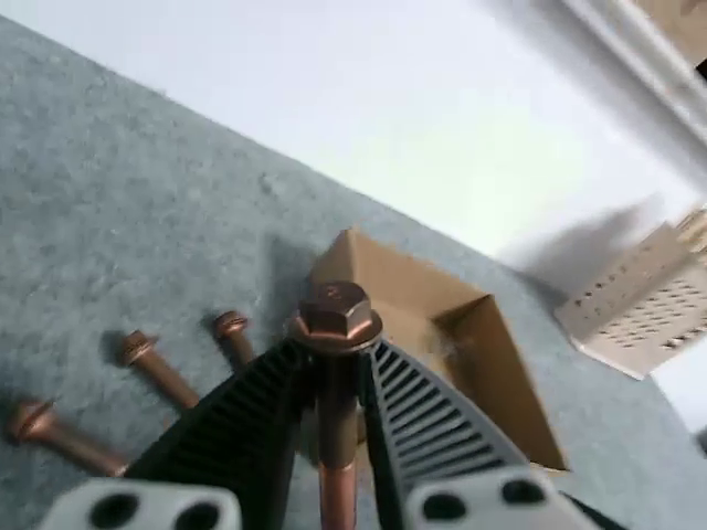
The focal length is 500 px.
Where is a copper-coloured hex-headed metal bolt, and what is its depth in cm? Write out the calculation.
Position in the image: (229, 326)
Edges: (229, 311), (237, 362)
Size in pixels = sqrt((237 - 229)**2 + (362 - 311)**2) = 52 px
True size ~ 3.0 cm
Depth = focal length * true size / size in pixels = 500 * 3.0 / 52 = 28.8 cm
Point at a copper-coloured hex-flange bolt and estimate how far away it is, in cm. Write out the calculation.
Position in the image: (33, 422)
Edges: (12, 414), (118, 454)
Size in pixels = sqrt((118 - 12)**2 + (454 - 414)**2) = 113 px
True size ~ 4.3 cm
Depth = focal length * true size / size in pixels = 500 * 4.3 / 113 = 19.0 cm
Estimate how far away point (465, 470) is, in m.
0.082
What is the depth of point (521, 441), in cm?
35.1
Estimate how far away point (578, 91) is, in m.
0.513
